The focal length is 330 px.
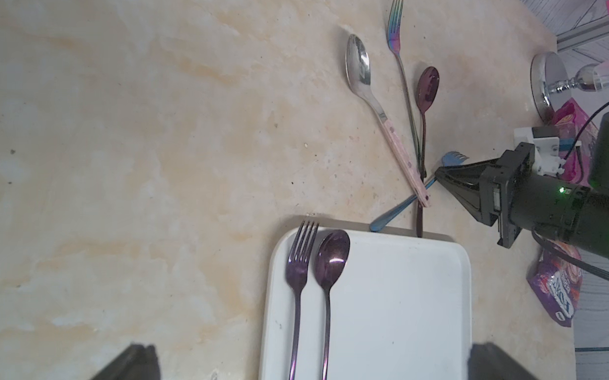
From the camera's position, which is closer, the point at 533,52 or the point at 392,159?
the point at 392,159

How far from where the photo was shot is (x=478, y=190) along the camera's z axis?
0.363 metres

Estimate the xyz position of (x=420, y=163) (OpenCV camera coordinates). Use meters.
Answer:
(0.148, -0.034, 0.424)

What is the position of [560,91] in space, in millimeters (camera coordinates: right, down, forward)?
(524, -192, 674)

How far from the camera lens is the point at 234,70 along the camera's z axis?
0.923 ft

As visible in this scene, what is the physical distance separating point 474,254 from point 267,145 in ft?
1.152

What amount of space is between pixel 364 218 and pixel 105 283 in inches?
9.60

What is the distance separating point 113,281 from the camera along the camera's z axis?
0.225 metres

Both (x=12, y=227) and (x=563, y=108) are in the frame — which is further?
(x=563, y=108)

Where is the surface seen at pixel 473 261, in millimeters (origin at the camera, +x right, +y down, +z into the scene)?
(235, 90, 481)

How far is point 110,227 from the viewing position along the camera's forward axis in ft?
0.737

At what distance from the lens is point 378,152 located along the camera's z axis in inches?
15.15

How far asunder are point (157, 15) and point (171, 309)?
209 millimetres

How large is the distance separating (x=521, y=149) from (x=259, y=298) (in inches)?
12.11

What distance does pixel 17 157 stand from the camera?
196 millimetres

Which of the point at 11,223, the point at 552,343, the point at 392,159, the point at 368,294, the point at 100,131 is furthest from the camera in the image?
the point at 552,343

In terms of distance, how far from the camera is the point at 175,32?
0.253m

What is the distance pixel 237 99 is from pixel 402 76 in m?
0.240

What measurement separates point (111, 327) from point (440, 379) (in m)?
0.361

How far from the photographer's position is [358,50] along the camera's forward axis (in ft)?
1.168

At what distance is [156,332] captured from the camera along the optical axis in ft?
0.789

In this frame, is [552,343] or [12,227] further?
[552,343]

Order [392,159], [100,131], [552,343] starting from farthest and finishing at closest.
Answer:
[552,343] → [392,159] → [100,131]
